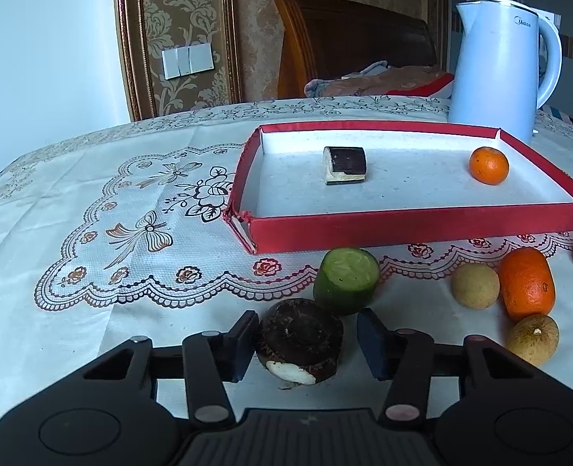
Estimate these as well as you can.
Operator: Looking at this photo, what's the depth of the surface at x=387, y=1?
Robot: 1.662 m
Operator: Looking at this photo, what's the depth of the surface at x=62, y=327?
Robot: 0.170 m
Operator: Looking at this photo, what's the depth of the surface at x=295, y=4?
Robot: 1.045 m
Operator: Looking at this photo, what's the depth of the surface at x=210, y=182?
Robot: 0.320 m
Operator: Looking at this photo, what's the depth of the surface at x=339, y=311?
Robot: 0.169 m
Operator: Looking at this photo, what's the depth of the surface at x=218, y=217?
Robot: 0.263 m
